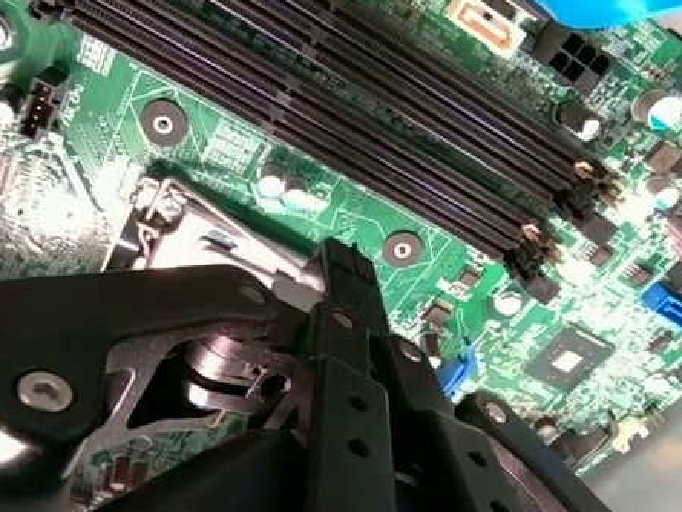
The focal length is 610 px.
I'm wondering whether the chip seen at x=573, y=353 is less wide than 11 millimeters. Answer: No
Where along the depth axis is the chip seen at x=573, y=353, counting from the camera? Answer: 7.9 inches
